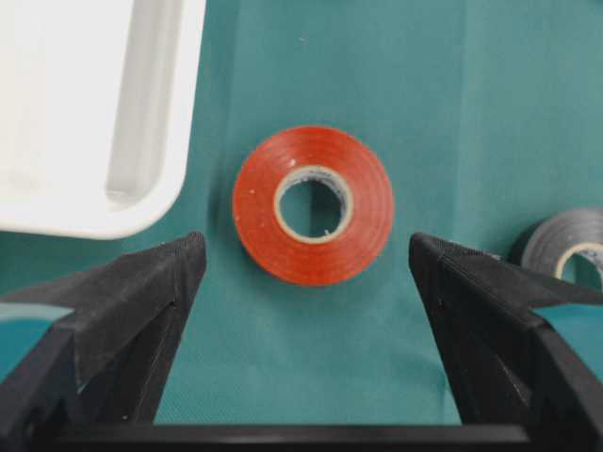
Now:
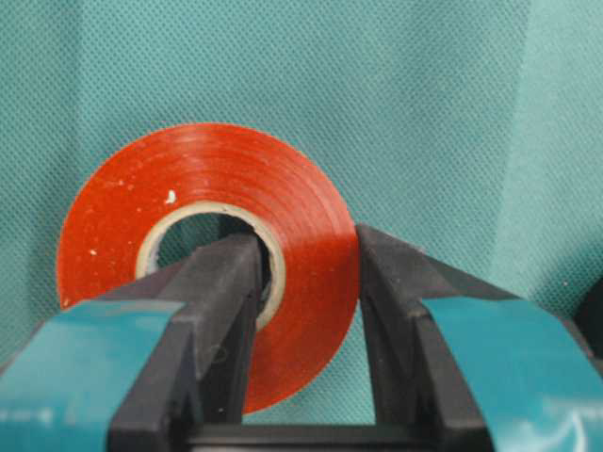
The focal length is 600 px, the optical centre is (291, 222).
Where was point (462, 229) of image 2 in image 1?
[442, 204]
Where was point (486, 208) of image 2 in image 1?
[454, 193]
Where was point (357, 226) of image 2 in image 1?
moved
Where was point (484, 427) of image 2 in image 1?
on the gripper
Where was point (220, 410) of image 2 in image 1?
on the gripper
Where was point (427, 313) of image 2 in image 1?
on the gripper
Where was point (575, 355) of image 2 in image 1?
on the gripper
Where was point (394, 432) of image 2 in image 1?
on the gripper
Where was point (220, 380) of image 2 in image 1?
on the gripper
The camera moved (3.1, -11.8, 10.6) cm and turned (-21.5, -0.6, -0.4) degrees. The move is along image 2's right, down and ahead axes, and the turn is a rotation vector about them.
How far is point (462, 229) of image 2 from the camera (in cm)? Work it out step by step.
In image 1: (442, 204)
Lens distortion: small
Corrected for the turn = (442, 204) rotated by (21.5, 0.6, 0.4) degrees = (463, -35)
Disparity in y = -35 - 229 = -264 px
Pixels from centre = -35 - 222 = -257 px
Depth = (focal length × move down - pixels from centre × move ahead) / disparity = (600 × (-11.8) - (-257) × 10.6) / (-264) = (-7080 - (-2724.2)) / (-264) = -4355.8 / (-264) = 16.5 cm
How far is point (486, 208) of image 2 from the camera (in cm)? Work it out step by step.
In image 1: (454, 193)
Lens distortion: small
Corrected for the turn = (454, 193) rotated by (21.5, 0.6, 0.4) degrees = (478, -48)
Disparity in y = -48 - 208 = -256 px
Pixels from centre = -48 - 222 = -270 px
Depth = (focal length × move down - pixels from centre × move ahead) / disparity = (600 × (-11.8) - (-270) × 10.6) / (-256) = (-7080 - (-2862)) / (-256) = -4218 / (-256) = 16.5 cm
